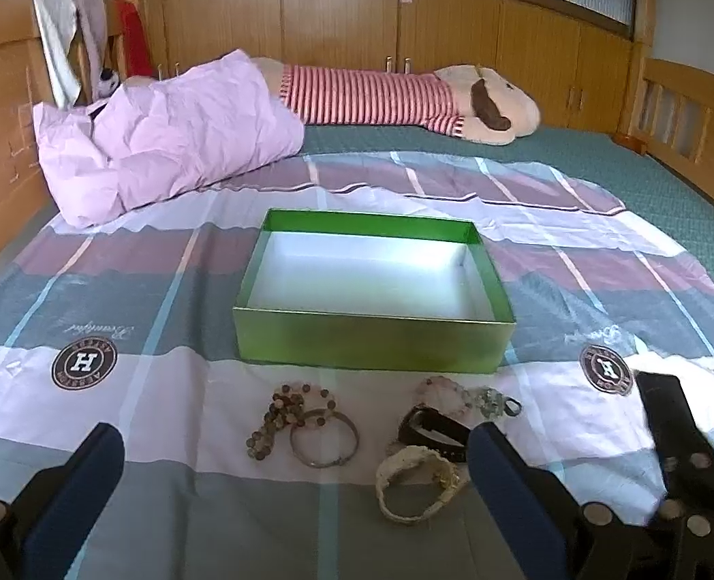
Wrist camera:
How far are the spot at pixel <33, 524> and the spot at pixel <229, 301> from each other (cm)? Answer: roughly 45.3 cm
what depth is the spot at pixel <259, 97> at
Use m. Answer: roughly 0.818 m
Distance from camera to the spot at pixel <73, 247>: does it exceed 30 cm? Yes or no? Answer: yes
